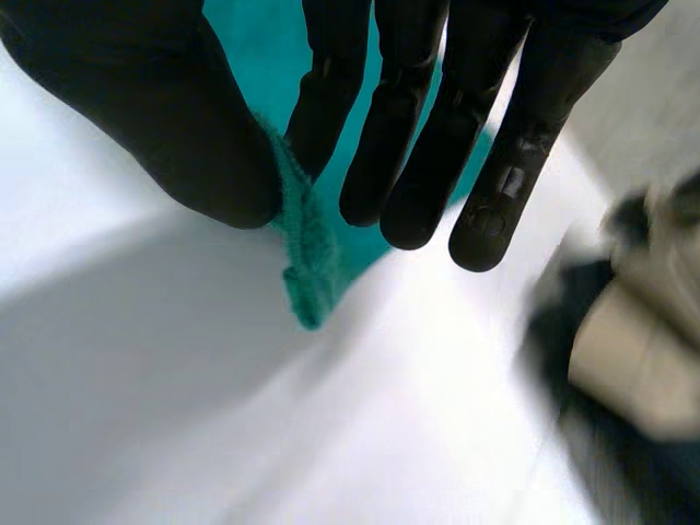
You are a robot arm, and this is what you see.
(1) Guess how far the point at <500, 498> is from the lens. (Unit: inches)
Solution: roughly 9.5in
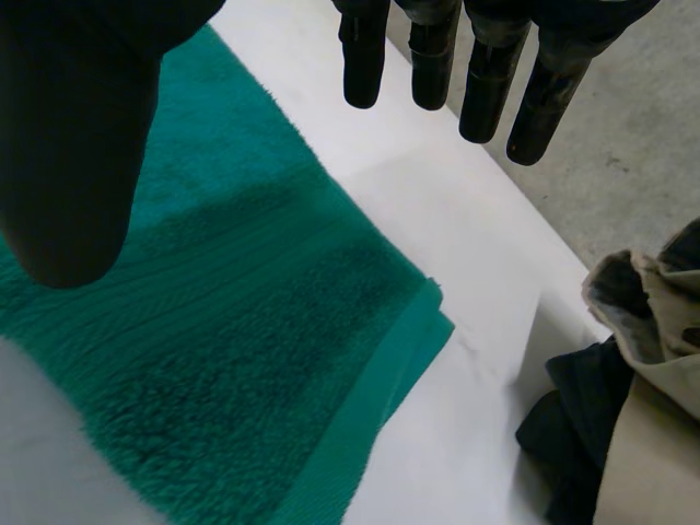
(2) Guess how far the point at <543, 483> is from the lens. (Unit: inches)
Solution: roughly 9.5in
